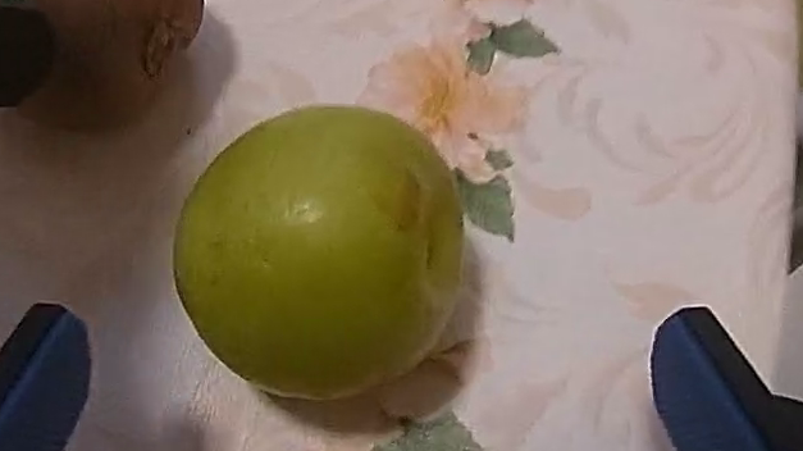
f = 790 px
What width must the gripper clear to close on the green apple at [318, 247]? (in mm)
48

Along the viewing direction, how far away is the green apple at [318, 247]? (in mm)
116

